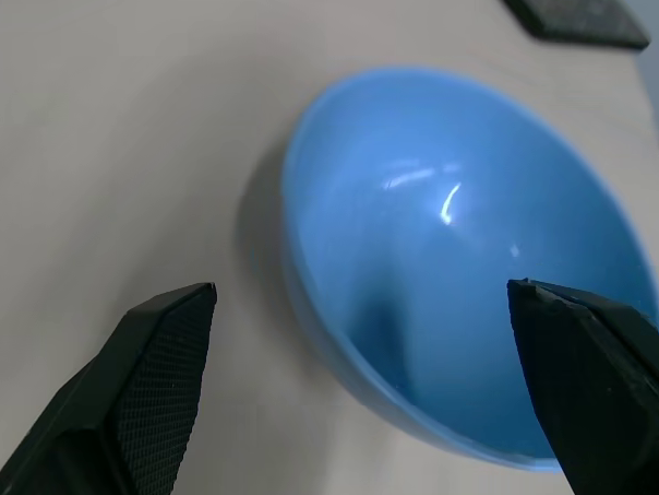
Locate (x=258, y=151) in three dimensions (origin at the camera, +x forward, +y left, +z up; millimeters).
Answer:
(191, 32, 43)

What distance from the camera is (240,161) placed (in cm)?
18.6

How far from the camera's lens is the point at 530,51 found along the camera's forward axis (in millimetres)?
372

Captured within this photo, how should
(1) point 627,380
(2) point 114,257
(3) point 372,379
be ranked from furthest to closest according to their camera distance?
(2) point 114,257 → (3) point 372,379 → (1) point 627,380

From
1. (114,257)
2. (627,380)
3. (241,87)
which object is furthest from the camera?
(241,87)

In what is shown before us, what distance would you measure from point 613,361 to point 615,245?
137 mm

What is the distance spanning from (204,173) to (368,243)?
74mm

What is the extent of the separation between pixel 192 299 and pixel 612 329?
0.08 meters

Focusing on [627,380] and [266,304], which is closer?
[627,380]

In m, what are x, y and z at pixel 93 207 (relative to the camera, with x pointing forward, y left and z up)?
(0.154, 0.086, 0.015)

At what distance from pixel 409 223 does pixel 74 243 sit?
0.13m

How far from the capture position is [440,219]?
196mm

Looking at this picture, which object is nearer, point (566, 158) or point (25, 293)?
point (25, 293)

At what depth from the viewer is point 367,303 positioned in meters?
0.17

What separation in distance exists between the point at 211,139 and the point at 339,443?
13.3 centimetres

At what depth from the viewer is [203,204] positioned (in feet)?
0.56

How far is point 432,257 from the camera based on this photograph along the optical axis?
0.19 m

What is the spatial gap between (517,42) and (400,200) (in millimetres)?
275

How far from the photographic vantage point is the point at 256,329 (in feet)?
0.50

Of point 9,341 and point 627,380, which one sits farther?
point 9,341

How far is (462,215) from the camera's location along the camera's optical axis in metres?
0.20

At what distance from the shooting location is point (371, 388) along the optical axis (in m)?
0.11

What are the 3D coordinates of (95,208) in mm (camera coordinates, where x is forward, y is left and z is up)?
(155, 86, 14)
